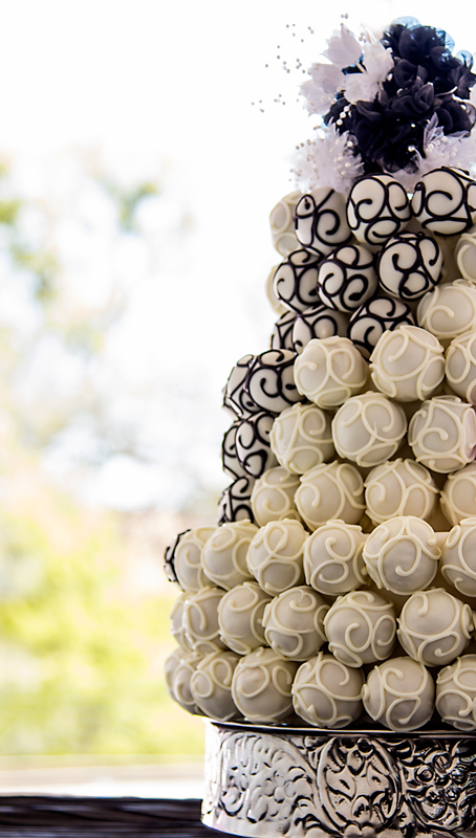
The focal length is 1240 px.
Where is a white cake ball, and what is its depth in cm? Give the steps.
Pixel: (399, 695)
Edge pixels: (381, 663), (419, 727)
Size in the image = √((419 - 381)² + (727 - 663)²) = 74 px
Physical size ≈ 3.7 cm
Depth = focal length × physical size / size in the image = 1240 × 3.7 / 74 = 62.0 cm
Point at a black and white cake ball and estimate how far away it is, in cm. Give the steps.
Pixel: (410, 265)
Edge pixels: (392, 295), (427, 235)
Size in the image = √((427 - 392)² + (295 - 235)²) = 69 px
Physical size ≈ 3.8 cm
Depth = focal length × physical size / size in the image = 1240 × 3.8 / 69 = 68.3 cm
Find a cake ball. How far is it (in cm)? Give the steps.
Pixel: (296, 623)
Edge pixels: (289, 659), (302, 585)
Size in the image = √((302 - 289)² + (659 - 585)²) = 75 px
Physical size ≈ 4.0 cm
Depth = focal length × physical size / size in the image = 1240 × 4.0 / 75 = 66.1 cm
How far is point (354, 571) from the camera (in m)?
0.642
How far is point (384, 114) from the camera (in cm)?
71.1
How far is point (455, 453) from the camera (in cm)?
64.9
